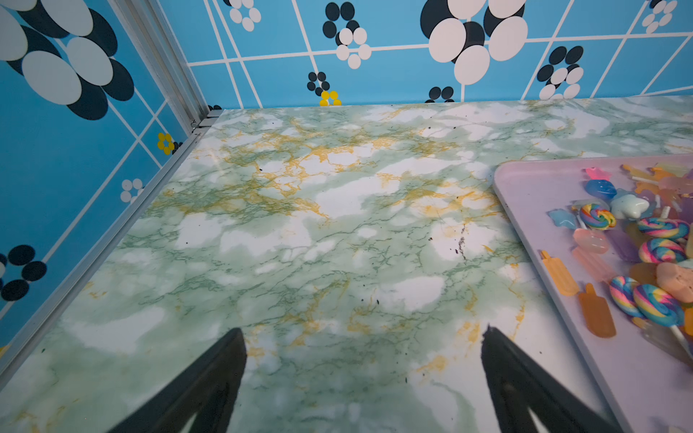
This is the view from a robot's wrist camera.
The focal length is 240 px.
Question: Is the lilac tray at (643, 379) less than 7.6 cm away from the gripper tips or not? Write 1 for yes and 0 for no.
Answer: 0

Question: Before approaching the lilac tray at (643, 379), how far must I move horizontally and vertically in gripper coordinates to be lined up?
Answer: right: 17.4 cm and down: 7.0 cm

